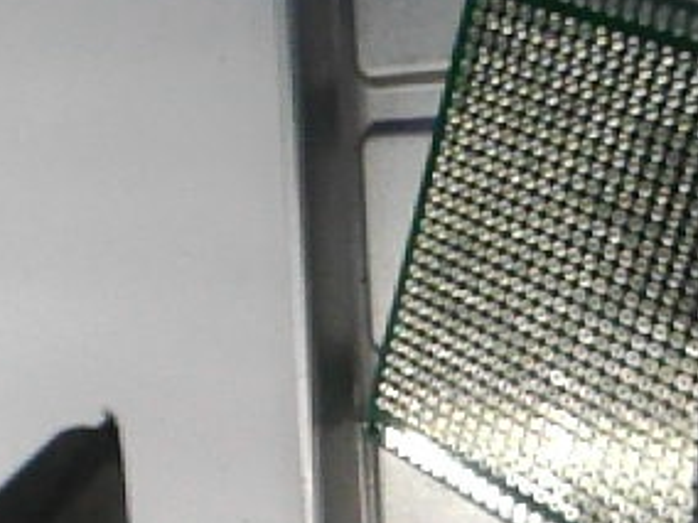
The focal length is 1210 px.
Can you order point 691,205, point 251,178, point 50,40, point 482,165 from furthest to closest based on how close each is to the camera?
point 50,40 > point 251,178 > point 482,165 > point 691,205

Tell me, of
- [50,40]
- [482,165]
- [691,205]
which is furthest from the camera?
[50,40]

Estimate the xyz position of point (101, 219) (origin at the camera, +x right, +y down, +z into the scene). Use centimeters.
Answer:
(-4.9, -0.8, 24.2)

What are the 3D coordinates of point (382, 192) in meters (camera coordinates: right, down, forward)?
(0.005, -0.011, 0.193)

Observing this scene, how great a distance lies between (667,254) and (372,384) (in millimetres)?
57

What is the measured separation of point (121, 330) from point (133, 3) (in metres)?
0.06

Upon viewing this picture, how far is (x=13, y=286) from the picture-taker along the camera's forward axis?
0.866 ft

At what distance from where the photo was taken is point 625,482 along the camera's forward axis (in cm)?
16.9

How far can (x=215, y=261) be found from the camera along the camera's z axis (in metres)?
0.22

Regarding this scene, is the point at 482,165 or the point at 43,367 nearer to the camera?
the point at 482,165

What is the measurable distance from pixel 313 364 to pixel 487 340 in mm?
31

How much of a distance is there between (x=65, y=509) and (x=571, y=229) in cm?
9.2

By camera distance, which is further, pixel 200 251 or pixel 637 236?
pixel 200 251

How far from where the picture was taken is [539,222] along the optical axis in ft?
0.57

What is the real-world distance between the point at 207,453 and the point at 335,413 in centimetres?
4.1

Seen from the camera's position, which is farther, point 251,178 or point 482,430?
point 251,178

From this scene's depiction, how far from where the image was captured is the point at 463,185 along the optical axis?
181mm

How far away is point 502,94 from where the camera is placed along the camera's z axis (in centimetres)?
17.5

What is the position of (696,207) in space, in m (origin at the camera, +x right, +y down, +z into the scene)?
(0.046, -0.007, 0.157)

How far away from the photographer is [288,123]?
19.3cm

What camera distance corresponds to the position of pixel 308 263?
0.20 meters

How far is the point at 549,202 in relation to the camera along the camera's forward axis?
0.17m

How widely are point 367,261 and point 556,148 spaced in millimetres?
41
